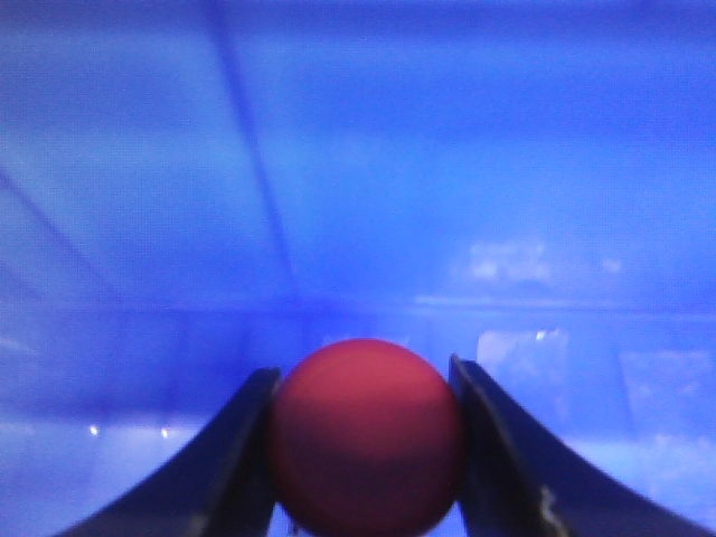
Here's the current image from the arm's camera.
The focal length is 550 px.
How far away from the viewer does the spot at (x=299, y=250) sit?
The camera is 16.7 centimeters from the spot at (x=299, y=250).
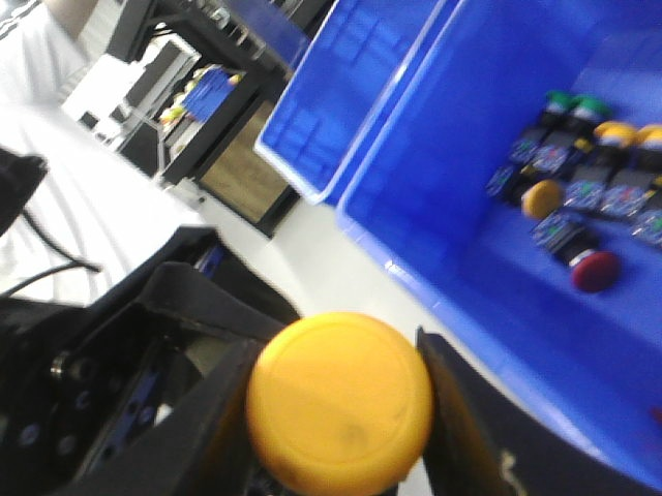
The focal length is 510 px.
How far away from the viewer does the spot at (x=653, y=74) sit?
The camera is 46.6 centimeters from the spot at (x=653, y=74).
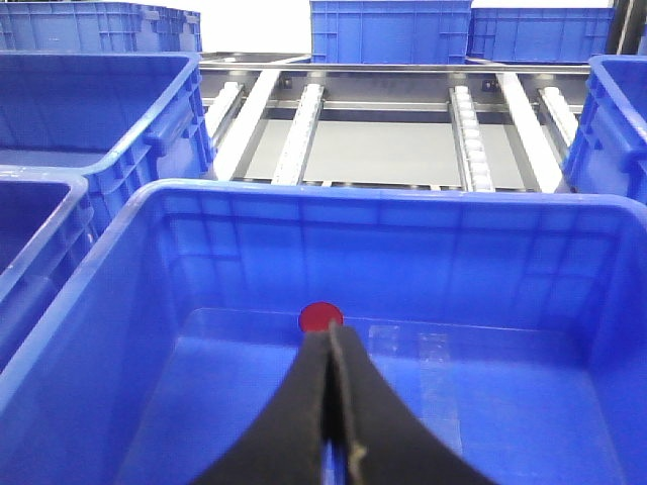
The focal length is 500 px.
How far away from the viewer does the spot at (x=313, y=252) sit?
The camera is 47.1 centimeters from the spot at (x=313, y=252).
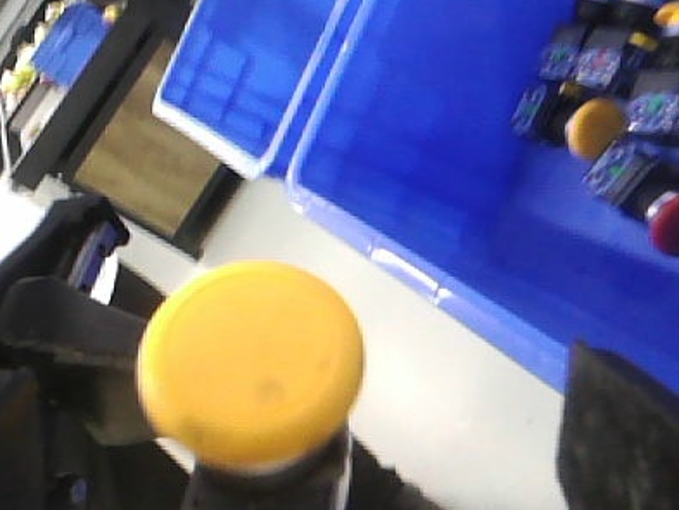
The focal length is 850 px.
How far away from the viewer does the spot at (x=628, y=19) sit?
The camera is 53.1 centimeters from the spot at (x=628, y=19).
